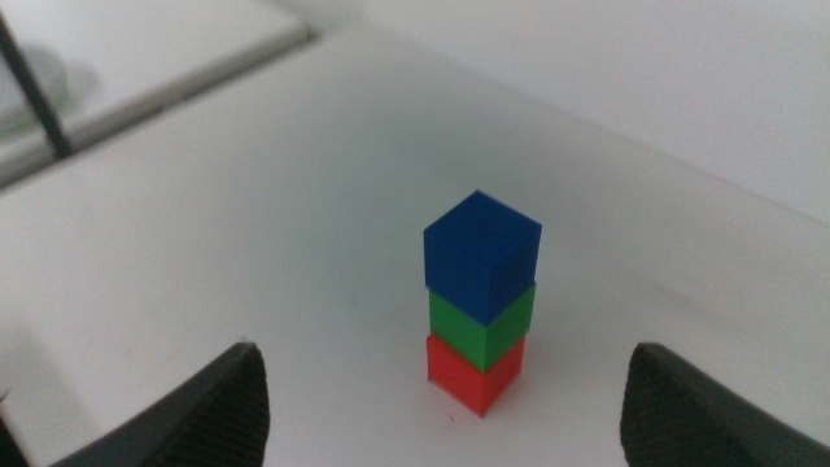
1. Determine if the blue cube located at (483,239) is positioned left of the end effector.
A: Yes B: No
B
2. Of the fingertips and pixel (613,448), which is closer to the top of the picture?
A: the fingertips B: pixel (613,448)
A
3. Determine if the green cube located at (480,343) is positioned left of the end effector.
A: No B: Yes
A
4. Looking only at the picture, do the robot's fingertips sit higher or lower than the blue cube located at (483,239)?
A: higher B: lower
B
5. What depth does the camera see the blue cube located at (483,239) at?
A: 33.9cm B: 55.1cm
A
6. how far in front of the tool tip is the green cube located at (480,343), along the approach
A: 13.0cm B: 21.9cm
B
